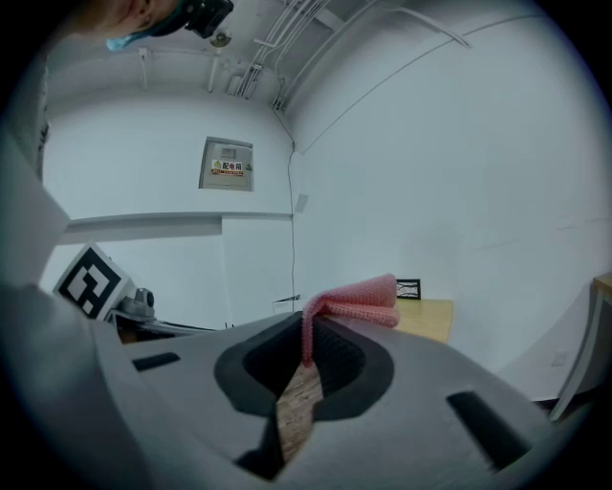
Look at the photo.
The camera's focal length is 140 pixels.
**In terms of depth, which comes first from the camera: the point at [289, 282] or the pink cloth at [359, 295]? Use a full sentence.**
Between the point at [289, 282] and the pink cloth at [359, 295], the lens is nearest to the pink cloth at [359, 295].

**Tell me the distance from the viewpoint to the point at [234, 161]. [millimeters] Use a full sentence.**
The point at [234, 161] sits 1152 millimeters from the camera.

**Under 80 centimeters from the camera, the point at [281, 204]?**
no

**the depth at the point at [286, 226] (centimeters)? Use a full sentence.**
The camera is separated from the point at [286, 226] by 137 centimeters.

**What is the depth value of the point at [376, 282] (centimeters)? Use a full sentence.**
From the lens, the point at [376, 282] is about 11 centimeters away.

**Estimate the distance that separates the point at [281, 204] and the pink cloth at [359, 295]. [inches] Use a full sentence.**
The pink cloth at [359, 295] lies at a distance from the point at [281, 204] of about 51 inches.

